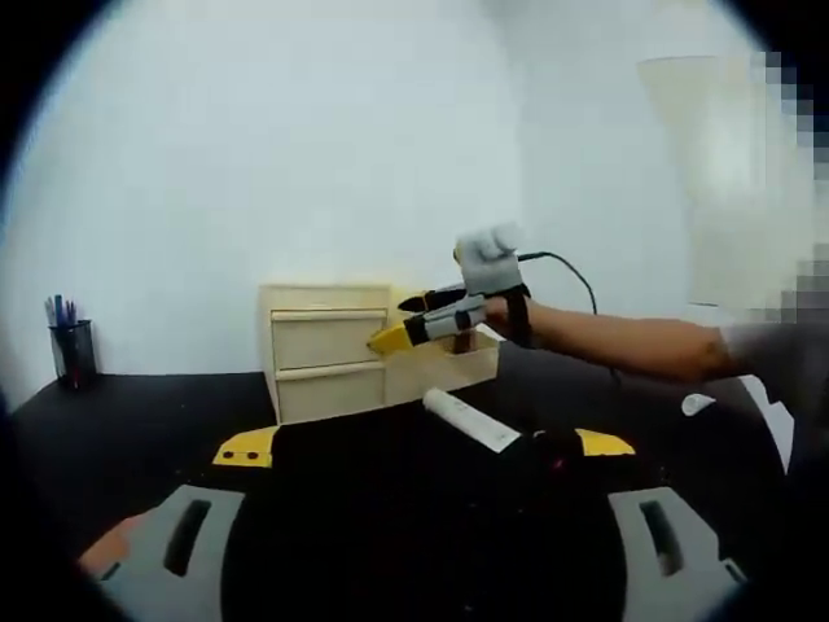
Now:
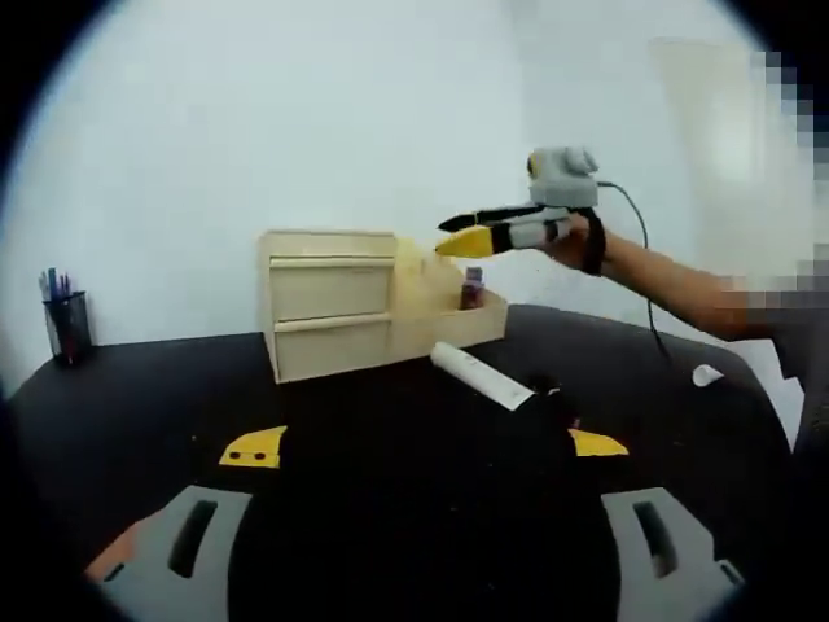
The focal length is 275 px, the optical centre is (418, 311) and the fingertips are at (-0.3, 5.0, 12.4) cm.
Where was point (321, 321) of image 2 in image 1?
[319, 369]
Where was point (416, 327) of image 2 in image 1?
[408, 374]
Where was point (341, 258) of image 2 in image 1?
[337, 311]
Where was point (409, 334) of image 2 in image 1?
[402, 381]
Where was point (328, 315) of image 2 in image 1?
[326, 364]
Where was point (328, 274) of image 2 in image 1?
[325, 326]
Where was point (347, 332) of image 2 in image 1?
[344, 379]
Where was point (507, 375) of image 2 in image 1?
[495, 418]
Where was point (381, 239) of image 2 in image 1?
[375, 292]
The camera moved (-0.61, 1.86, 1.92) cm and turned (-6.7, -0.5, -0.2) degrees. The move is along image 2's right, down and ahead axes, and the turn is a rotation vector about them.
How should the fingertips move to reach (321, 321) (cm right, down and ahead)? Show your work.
Same point in image 1: (319, 369)
Lens distortion: too large to triangulate
Depth ≈ 25.4 cm
Right of the camera ≈ -9.4 cm
Down from the camera ≈ 1.0 cm
Offset = (right, down, depth) - fingertips = (-9.4, 1.0, 25.4) - (-0.3, 5.0, 12.4) = (-9.1, -4.0, 13.0) cm
Would closing now pinch that exact spot? no
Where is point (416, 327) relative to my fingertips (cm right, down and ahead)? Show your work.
Same point in image 1: (408, 374)
Lens distortion: too large to triangulate
Depth ≈ 32.5 cm
Right of the camera = (x - centre x) * depth / focal length = (416 - 418) * 32.5 / 275 = -0.2 cm
Down from the camera = (y - centre y) * depth / focal length = (327 - 311) * 32.5 / 275 = 1.9 cm
Offset = (right, down, depth) - fingertips = (-0.2, 1.9, 32.5) - (-0.3, 5.0, 12.4) = (0.1, -3.1, 20.1) cm
Would closing now pinch that exact spot? no
